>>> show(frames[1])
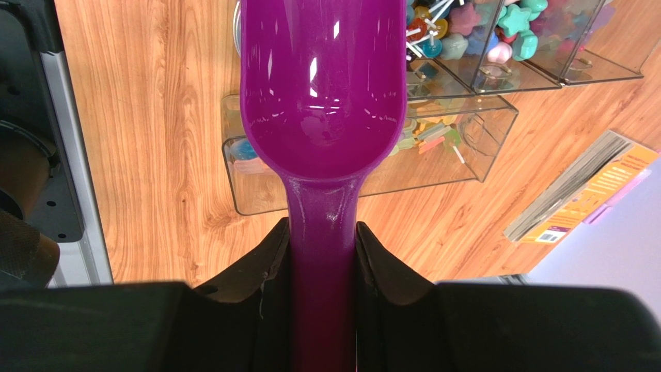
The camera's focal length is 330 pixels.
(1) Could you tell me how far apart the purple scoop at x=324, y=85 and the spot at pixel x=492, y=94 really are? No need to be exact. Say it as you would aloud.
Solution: twenty-one centimetres
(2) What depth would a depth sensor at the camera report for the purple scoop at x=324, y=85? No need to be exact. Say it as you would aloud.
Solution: nine centimetres
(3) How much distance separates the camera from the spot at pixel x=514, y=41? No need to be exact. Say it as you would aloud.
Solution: twenty-eight centimetres
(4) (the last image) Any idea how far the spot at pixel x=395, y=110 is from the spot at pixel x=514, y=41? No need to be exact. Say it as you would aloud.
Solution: twenty-five centimetres
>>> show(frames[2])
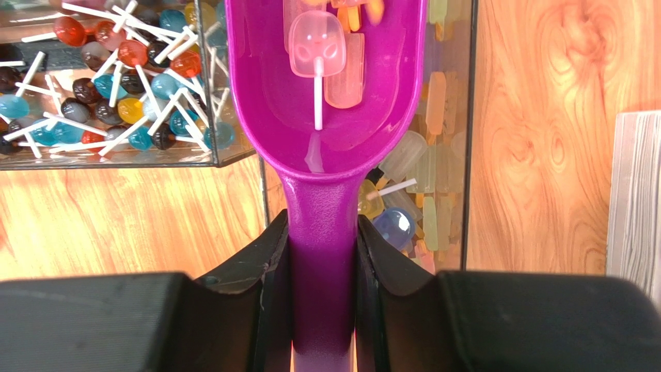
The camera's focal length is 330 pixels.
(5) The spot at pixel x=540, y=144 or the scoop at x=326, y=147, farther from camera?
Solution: the spot at pixel x=540, y=144
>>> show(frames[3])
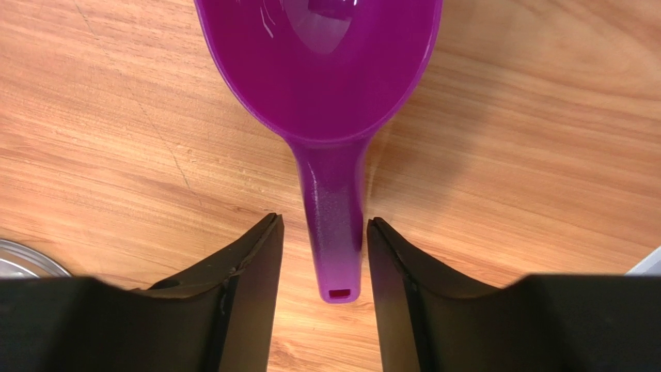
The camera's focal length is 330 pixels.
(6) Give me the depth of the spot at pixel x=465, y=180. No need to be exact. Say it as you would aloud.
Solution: fifteen centimetres
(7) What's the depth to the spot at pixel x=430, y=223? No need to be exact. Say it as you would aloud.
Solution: seventeen centimetres
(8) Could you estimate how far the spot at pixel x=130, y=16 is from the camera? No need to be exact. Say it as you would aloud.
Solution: twelve centimetres
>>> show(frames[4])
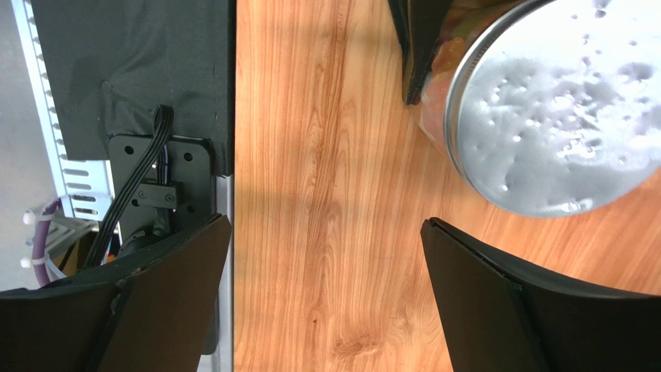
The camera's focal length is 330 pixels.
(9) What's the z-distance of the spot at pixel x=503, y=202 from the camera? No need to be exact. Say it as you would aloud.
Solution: thirteen centimetres
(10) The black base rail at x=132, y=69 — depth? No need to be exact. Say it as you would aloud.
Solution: twenty-one centimetres
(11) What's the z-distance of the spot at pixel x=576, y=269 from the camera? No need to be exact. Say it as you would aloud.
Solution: twenty-seven centimetres
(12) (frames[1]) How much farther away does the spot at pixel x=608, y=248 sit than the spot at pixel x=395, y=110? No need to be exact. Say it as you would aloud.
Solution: forty-six centimetres
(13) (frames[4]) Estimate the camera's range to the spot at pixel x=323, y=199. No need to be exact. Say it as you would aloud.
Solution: twenty-five centimetres
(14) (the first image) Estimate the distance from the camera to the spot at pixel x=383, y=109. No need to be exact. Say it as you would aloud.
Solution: ten centimetres
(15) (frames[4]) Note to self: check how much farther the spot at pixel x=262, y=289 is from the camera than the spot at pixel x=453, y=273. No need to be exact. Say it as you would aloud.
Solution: seventeen centimetres
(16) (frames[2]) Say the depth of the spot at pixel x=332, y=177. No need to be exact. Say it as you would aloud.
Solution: nine centimetres
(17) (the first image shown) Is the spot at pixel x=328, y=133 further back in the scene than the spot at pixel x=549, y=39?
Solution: no
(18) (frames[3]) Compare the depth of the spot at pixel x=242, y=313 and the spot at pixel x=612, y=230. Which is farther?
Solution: the spot at pixel x=612, y=230
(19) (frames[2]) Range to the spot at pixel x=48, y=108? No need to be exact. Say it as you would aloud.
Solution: twenty centimetres
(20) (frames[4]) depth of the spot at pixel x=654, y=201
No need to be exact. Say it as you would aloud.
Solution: twenty-four centimetres
